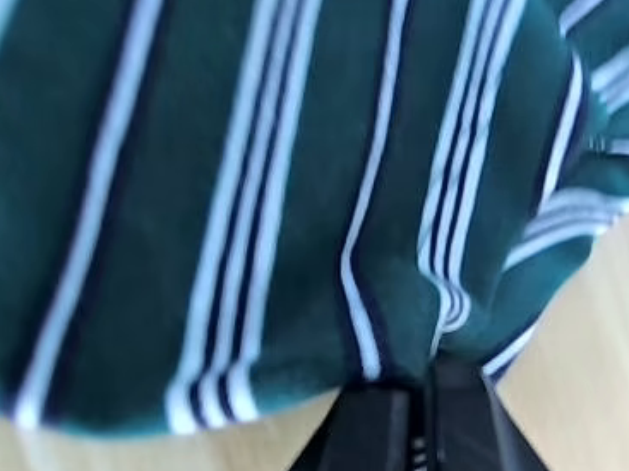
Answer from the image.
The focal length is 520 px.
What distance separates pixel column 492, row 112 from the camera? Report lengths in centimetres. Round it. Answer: 12 cm.
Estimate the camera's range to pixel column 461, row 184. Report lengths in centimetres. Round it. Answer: 11 cm.
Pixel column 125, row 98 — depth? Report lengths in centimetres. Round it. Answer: 11 cm.
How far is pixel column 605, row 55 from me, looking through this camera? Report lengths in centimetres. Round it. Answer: 14 cm.
